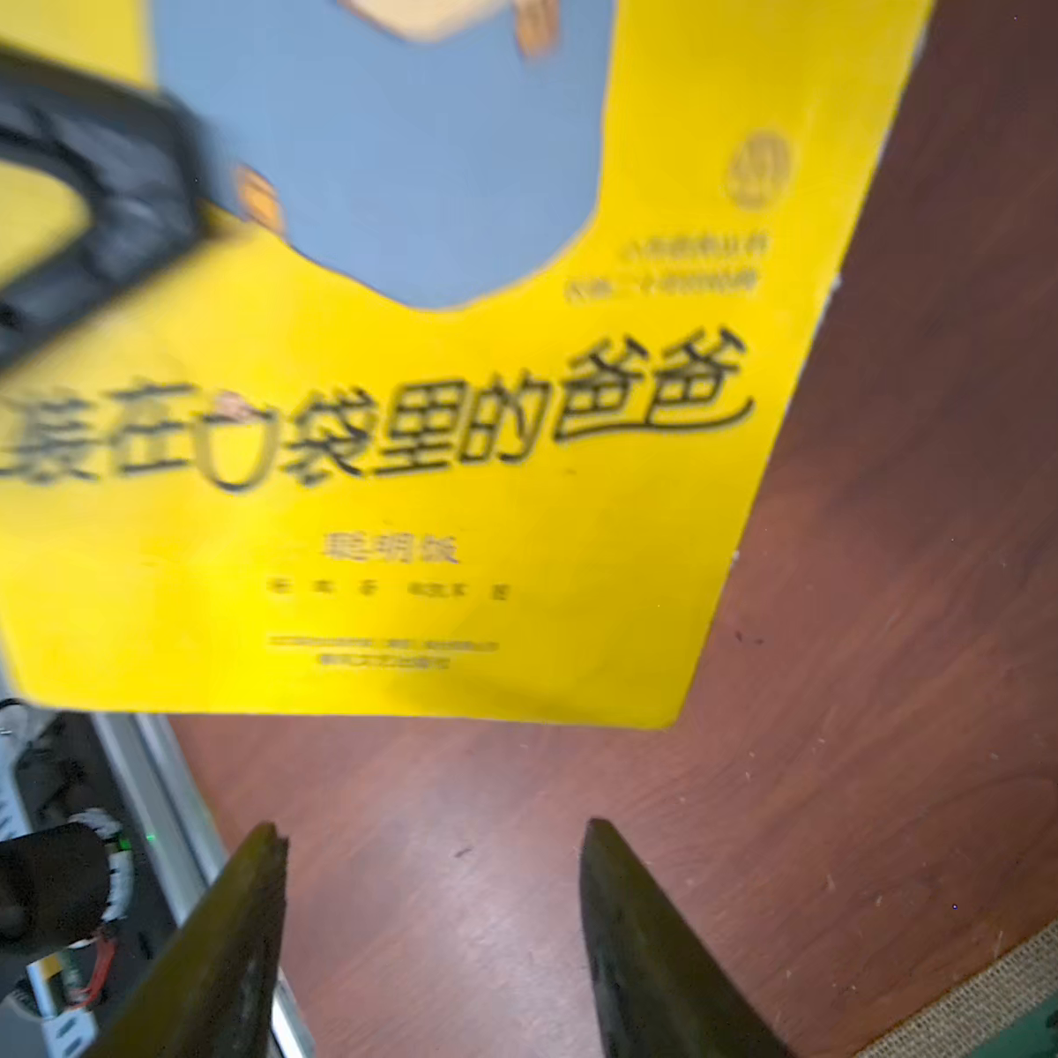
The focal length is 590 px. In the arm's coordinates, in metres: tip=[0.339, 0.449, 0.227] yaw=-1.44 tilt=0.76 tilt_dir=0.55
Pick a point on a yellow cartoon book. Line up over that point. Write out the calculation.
Yellow cartoon book: at (378, 472)
Spot straight below the gripper: (605, 732)
Gap right in the image ≈ -0.010 m
Gap up in the image ≈ 0.060 m
Image right, in the arm's axes = (cos(yaw), sin(yaw)) = (cos(-1.44), sin(-1.44)) = (0.130, -0.991)
Image up, in the arm's axes = (-sin(yaw), cos(yaw)) = (0.991, 0.130)
Move = gap right × image right + gap up × image up = -0.010 × (0.130, -0.991) + 0.060 × (0.991, 0.130) = (0.058, 0.018) m
New position = tip + move = (0.339, 0.449) + (0.058, 0.018) = (0.397, 0.467) m
Distance to move = √(0.058² + 0.018²) = 0.061 m
Lined up before moving (within 0.02 m)? 0.061 ≥ 0.02, so no
